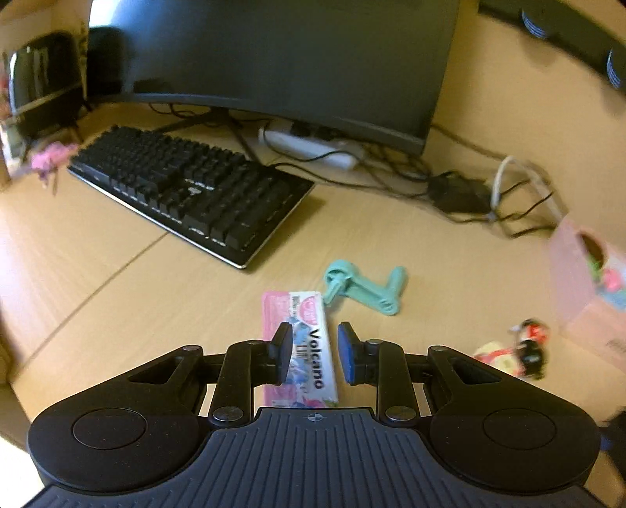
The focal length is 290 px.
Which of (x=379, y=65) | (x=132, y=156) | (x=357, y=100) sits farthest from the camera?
(x=132, y=156)

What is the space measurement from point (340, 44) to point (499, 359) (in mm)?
346

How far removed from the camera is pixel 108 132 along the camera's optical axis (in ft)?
1.223

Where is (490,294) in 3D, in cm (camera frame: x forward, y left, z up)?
(26.9, -19.1, -3.9)

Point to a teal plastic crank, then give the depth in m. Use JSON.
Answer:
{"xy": [364, 289], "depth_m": 0.240}

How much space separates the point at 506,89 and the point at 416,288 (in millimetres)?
324

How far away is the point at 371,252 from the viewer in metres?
0.295

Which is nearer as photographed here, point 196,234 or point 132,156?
point 196,234

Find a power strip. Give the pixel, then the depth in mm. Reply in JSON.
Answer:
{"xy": [313, 147], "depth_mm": 424}

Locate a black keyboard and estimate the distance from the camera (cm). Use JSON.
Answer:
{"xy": [188, 188], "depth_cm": 29.8}

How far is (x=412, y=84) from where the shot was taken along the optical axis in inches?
9.96

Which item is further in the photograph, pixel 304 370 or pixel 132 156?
pixel 132 156

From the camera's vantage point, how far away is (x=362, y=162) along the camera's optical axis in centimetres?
43.5

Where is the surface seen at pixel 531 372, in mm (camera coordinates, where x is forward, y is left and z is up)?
(187, -192, -101)

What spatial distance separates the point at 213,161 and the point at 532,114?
445mm

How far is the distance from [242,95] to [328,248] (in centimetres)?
23.7

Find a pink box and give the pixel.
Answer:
(579, 281)

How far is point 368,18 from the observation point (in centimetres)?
22.9

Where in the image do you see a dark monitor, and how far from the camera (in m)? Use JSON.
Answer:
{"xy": [274, 51], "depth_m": 0.287}

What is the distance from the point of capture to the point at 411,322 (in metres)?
0.236

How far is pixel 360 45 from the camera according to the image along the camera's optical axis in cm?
25.1

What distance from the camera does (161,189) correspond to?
0.291m
